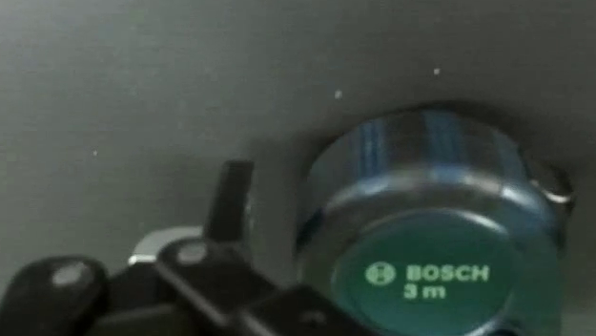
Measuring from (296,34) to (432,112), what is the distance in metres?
0.037

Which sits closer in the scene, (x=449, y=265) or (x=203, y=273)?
(x=203, y=273)

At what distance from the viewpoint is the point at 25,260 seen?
0.664ft

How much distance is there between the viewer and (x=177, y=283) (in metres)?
0.110

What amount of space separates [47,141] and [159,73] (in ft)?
0.121

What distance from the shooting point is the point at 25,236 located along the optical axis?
0.198 metres

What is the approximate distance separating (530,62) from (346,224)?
0.194 ft

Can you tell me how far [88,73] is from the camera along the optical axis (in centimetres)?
17.1

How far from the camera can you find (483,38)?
160 millimetres

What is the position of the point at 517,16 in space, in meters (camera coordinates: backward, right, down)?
(-0.156, 0.050, -0.035)

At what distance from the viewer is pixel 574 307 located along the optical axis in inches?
7.82

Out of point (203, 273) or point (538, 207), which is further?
point (538, 207)

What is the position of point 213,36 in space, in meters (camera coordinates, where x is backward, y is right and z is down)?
(-0.164, -0.020, -0.031)

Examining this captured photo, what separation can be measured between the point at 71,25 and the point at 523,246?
0.114 meters

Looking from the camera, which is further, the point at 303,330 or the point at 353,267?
the point at 353,267

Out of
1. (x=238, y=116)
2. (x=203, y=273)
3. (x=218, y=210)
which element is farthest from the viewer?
(x=238, y=116)

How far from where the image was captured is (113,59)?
0.169m

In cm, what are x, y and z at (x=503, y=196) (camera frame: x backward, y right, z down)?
(-14.3, 4.2, 0.6)

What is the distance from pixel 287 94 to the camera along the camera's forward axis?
6.71 inches

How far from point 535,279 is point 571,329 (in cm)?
6.0

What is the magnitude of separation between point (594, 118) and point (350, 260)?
70 millimetres

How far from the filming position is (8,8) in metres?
0.164

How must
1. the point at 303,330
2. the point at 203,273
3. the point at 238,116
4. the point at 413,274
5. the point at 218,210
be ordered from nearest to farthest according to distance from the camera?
the point at 303,330, the point at 203,273, the point at 218,210, the point at 413,274, the point at 238,116
